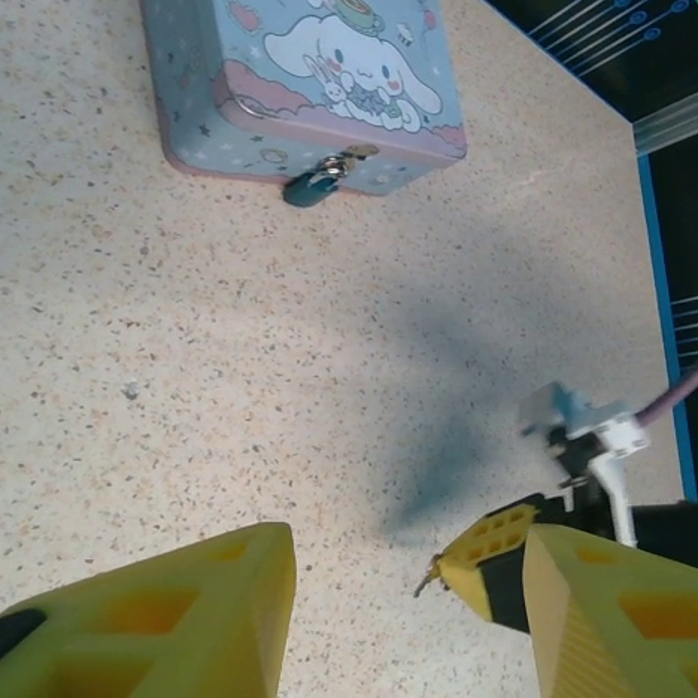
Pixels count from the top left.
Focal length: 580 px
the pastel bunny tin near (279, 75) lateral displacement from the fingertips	0.064 m to the left
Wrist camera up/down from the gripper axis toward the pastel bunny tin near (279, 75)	Up
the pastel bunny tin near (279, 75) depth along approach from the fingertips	0.237 m
